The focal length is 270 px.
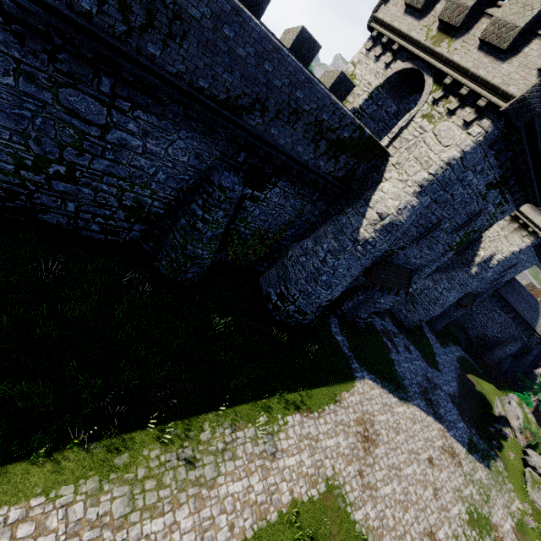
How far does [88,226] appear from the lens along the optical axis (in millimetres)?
11664

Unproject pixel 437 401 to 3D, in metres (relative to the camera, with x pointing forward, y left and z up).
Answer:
(22.98, -14.19, -11.17)

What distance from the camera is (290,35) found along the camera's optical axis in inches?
475

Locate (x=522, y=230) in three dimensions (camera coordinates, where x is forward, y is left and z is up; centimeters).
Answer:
(2431, -2268, 361)

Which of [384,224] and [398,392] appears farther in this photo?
[398,392]

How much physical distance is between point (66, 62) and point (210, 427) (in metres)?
12.3

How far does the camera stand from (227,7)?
7129mm

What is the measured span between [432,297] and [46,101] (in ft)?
105

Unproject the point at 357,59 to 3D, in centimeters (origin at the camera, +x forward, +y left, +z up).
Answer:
(1565, -506, 1220)

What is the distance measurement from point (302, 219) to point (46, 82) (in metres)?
11.8

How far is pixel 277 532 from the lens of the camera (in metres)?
9.30

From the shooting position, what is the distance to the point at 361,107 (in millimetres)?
14961

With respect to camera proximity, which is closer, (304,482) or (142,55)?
(142,55)

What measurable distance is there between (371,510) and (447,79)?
19.2m

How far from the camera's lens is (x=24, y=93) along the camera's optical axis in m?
7.59

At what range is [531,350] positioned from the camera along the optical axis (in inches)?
1473

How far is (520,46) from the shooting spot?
972 centimetres

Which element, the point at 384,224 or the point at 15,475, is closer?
the point at 15,475

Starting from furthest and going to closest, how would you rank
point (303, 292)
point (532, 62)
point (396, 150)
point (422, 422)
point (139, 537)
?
point (422, 422), point (303, 292), point (396, 150), point (532, 62), point (139, 537)

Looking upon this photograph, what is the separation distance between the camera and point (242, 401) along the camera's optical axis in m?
11.5

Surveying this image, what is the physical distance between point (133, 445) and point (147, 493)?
1.36 m

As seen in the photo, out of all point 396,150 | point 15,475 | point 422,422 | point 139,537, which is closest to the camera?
point 15,475

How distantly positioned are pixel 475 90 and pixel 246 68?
29.9 ft
